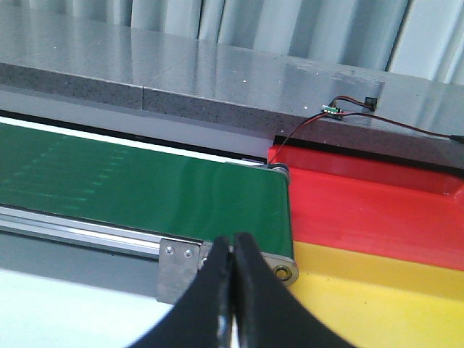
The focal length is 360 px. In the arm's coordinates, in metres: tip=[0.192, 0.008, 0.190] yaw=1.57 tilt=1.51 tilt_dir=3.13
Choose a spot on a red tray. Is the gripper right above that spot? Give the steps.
Red tray: at (353, 203)
Spot straight below the gripper: below the picture
Error right in the picture ≈ 0.196 m
Error up in the picture ≈ 0.360 m
Picture right, in the arm's axes = (cos(yaw), sin(yaw)) = (cos(1.57), sin(1.57)) = (0.001, 1.000)
Picture up, in the arm's axes = (-sin(yaw), cos(yaw)) = (-1.000, 0.001)
Move = error right * picture right + error up * picture up = 0.196 * (0.001, 1.000) + 0.360 * (-1.000, 0.001) = (-0.360, 0.196) m
Goal = tip + move = (0.192, 0.008) + (-0.360, 0.196) = (-0.168, 0.204) m
Length of the move = sqrt((-0.360)^2 + 0.196^2) = 0.410 m
Lined up (within 0.02 m)? 0.410 >= 0.02, so no
